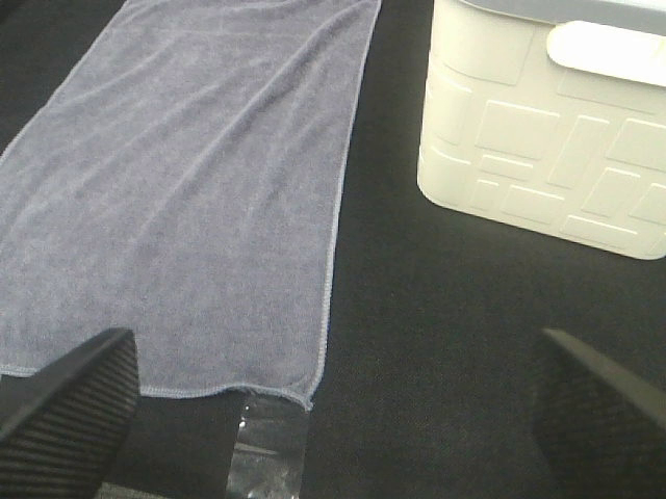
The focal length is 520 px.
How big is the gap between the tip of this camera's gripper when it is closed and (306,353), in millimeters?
248

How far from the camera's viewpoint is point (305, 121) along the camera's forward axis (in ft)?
1.687

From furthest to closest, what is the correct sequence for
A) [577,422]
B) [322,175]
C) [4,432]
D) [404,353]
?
[322,175] > [404,353] > [577,422] > [4,432]

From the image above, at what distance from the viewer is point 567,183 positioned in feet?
1.230

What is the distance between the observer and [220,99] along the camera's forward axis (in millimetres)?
531

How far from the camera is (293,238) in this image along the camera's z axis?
42.5 centimetres

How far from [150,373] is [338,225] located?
182 millimetres

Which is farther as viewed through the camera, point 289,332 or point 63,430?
point 289,332

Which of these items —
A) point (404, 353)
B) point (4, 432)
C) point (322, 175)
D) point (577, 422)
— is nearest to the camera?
point (4, 432)

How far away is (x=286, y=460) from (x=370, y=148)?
285 millimetres

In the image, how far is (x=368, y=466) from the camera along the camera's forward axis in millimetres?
318

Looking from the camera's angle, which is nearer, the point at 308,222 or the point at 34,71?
the point at 308,222

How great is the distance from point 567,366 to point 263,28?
23.15 inches

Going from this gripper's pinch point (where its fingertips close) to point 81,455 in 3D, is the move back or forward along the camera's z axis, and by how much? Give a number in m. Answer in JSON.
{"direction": "back", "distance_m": 0.025}

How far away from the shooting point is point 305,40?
1.965 ft

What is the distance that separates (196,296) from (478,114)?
240 millimetres

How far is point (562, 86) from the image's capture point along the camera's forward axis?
314 millimetres

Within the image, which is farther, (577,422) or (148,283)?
(148,283)

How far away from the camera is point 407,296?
1.286ft

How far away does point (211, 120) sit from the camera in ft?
1.676

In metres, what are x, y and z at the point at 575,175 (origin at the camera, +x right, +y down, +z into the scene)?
(0.169, -0.039, 0.366)

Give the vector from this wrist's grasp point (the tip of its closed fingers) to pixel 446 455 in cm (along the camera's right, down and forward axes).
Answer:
(7.0, 10.7, 20.2)

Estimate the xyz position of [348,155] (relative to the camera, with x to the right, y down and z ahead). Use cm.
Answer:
(1.4, -7.1, 48.4)

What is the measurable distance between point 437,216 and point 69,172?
325mm

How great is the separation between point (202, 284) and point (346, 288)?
109 millimetres

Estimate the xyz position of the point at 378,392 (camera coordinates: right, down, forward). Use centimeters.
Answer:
(3.0, 10.7, 34.6)

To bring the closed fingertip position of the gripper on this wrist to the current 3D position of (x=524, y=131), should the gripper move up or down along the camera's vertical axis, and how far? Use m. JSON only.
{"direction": "up", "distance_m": 0.099}
